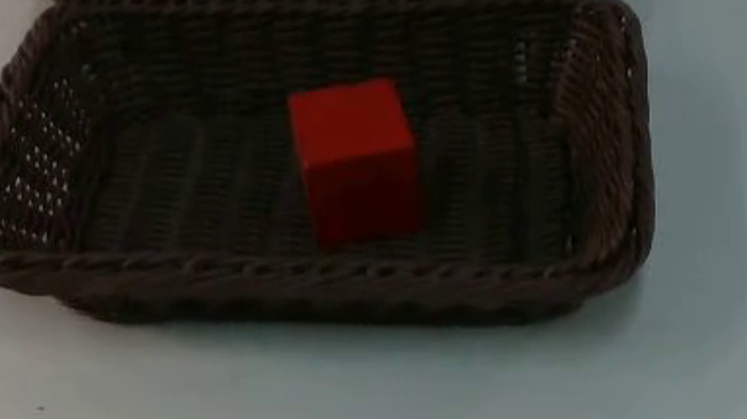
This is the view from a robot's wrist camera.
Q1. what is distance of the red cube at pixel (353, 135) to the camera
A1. Estimated at 50.9 centimetres.

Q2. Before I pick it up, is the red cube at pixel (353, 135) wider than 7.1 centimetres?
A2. No.

